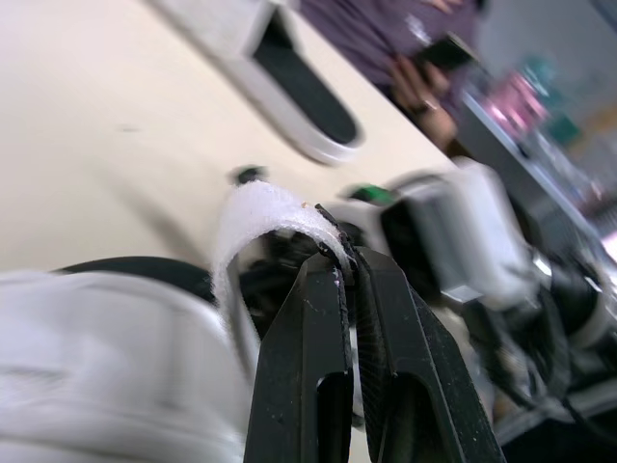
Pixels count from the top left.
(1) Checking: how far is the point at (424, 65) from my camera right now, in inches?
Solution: Approximately 29.9 in.
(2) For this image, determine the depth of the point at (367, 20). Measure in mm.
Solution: Approximately 855 mm.
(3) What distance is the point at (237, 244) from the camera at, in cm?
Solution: Approximately 7.6 cm.
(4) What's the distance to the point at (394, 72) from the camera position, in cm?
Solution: Approximately 80.4 cm.
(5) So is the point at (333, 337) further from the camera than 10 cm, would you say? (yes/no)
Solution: No.
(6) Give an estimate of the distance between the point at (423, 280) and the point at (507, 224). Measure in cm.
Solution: Approximately 3.4 cm.
